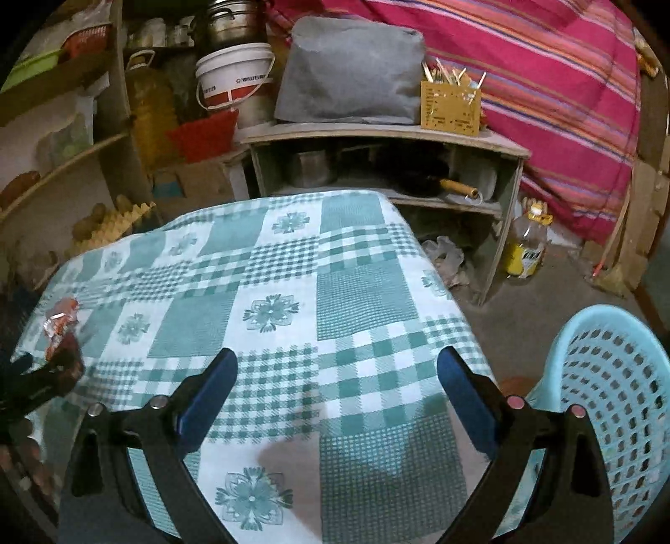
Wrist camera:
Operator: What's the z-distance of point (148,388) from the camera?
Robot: approximately 15.6cm
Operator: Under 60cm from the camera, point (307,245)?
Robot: yes
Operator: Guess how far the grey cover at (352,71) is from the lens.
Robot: approximately 52.6cm
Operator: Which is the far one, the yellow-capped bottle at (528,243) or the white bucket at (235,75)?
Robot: the yellow-capped bottle
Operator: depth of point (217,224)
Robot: approximately 34.2cm
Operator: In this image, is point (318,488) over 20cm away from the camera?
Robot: no
